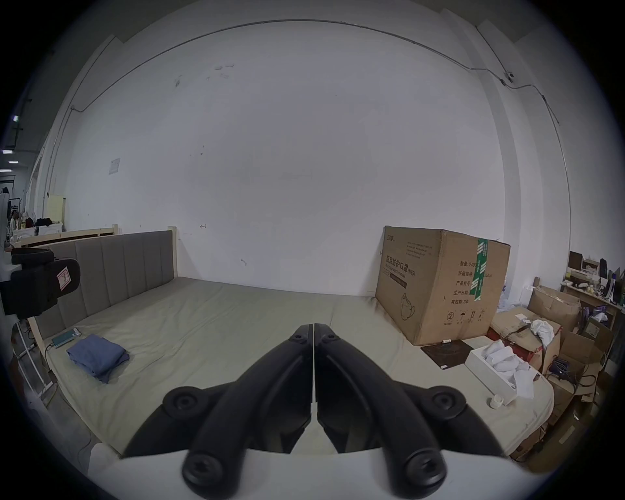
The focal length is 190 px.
### Is the distance from the camera to point (156,238) greater than the distance to point (235,153)?
No.

### In three-dimensional space, how far apart are point (397,379) and point (235,153)? (Unit: cm)
About 149.6 centimeters.

### Length of the straight line joining point (205,111) and point (173,179)? (Unit: cm)
About 61.2 centimeters.

### Could you tell me how far apart point (368,272) and point (389,224) really are? (Unit: cm)
About 36.3 centimeters.

### Is point (205,111) located more distant from the camera compared to point (397,379)?
Yes.

### How far into the scene is point (368,272), counting from the camera? (Unit: cm)
About 122.3 centimeters.

### Please tell me the depth of point (389,224) as seen from the camera. (Unit: cm)
About 117.4 centimeters.

